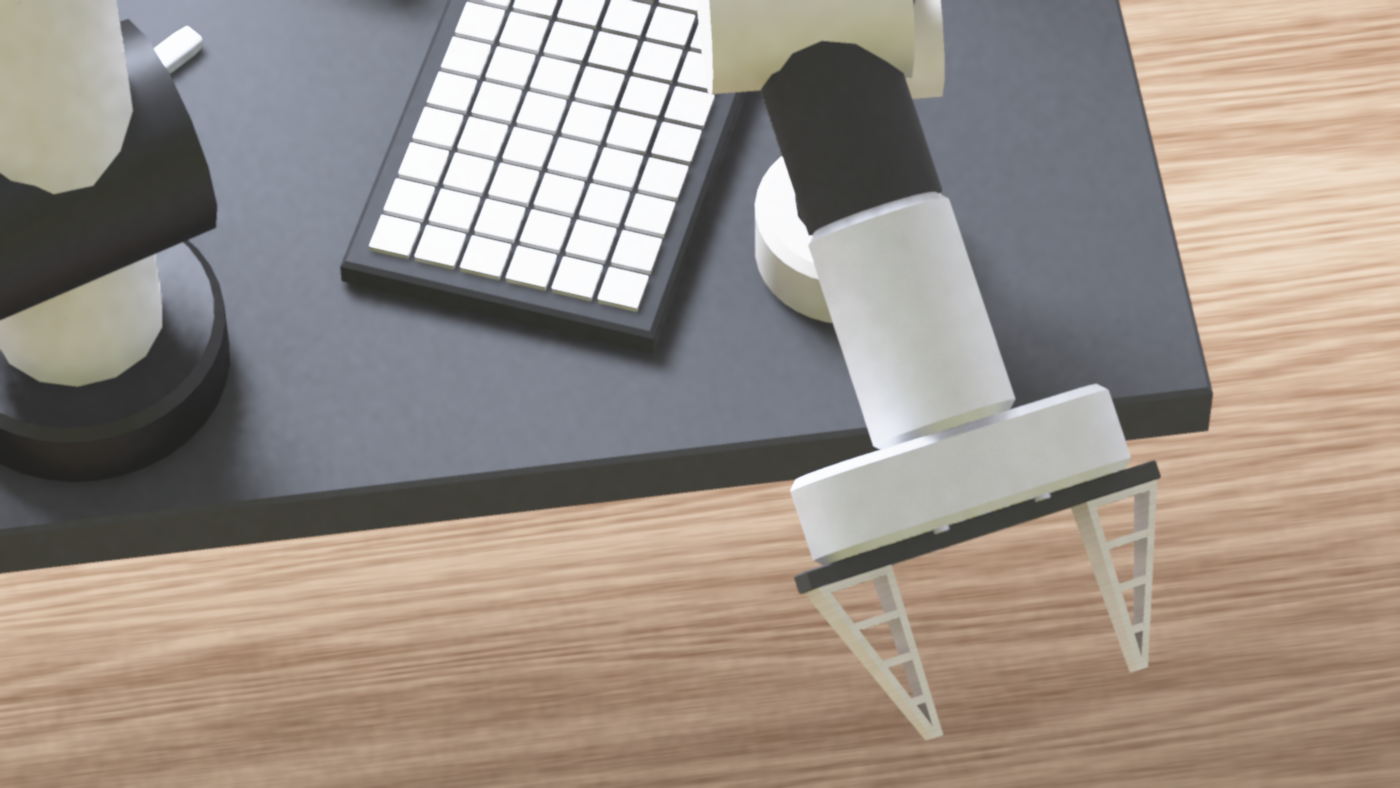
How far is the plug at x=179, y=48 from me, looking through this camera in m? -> 2.22 m
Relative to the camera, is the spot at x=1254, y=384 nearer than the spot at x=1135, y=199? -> Nope
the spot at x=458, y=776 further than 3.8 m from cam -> Nope
